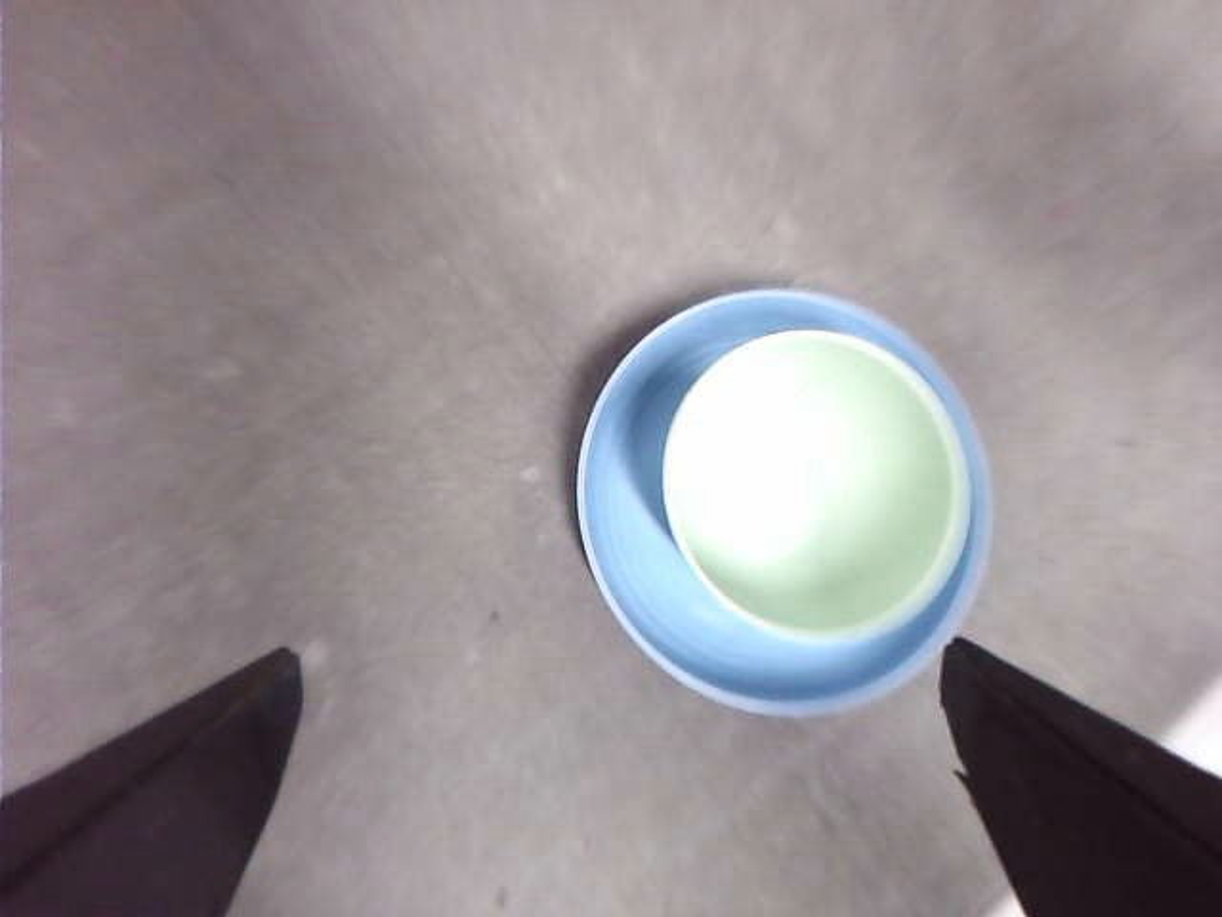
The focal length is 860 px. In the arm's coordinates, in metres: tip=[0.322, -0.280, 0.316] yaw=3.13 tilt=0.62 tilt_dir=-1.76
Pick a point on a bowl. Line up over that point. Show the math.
Bowl: pixel (820, 484)
Where the gripper would land: (548, 678)
Gap right in the picture ≈ 0.134 m
Gap up in the picture ≈ 0.095 m
Picture right, in the arm's axes = (cos(yaw), sin(yaw)) = (cos(3.13), sin(3.13)) = (-1.000, 0.012)
Picture up, in the arm's axes = (-sin(yaw), cos(yaw)) = (-0.012, -1.000)
Move = gap right · picture right + gap up · picture up = 0.134 · (-1.000, 0.012) + 0.095 · (-0.012, -1.000) = (-0.135, -0.093) m
Target = tip + move = (0.322, -0.280) + (-0.135, -0.093) = (0.187, -0.373) m
Distance to move = √((-0.135)² + (-0.093)²) = 0.164 m
Already lined up (within 0.02 m)? 0.164 ≥ 0.02, so no
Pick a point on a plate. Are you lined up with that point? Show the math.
Plate: pixel (631, 497)
Where the gripper would land: (548, 678)
Gap right in the picture ≈ 0.037 m
Gap up in the picture ≈ 0.084 m
Picture right, in the arm's axes = (cos(yaw), sin(yaw)) = (cos(3.13), sin(3.13)) = (-1.000, 0.012)
Picture up, in the arm's axes = (-sin(yaw), cos(yaw)) = (-0.012, -1.000)
Move = gap right · picture right + gap up · picture up = 0.037 · (-1.000, 0.012) + 0.084 · (-0.012, -1.000) = (-0.038, -0.084) m
Target = tip + move = (0.322, -0.280) + (-0.038, -0.084) = (0.284, -0.364) m
Distance to move = √((-0.038)² + (-0.084)²) = 0.092 m
Lined up (within 0.02 m)? 0.092 ≥ 0.02, so no
